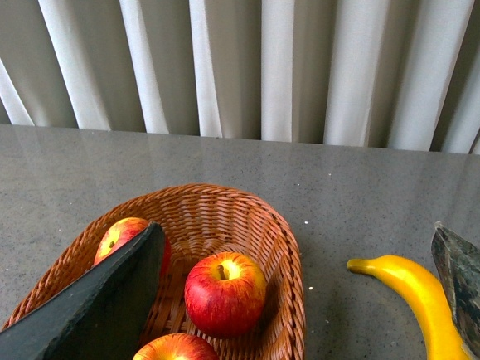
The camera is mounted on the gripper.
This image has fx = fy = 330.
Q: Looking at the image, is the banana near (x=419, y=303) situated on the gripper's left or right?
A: right
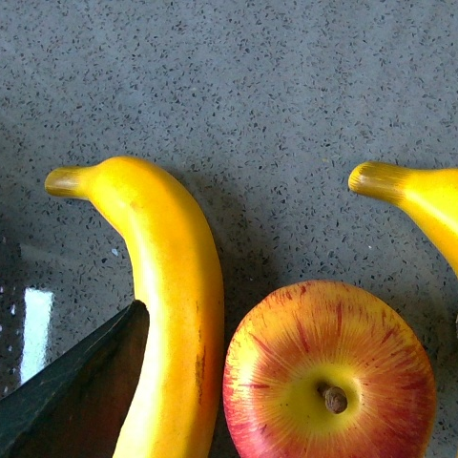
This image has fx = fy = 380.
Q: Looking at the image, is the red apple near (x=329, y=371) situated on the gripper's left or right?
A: right
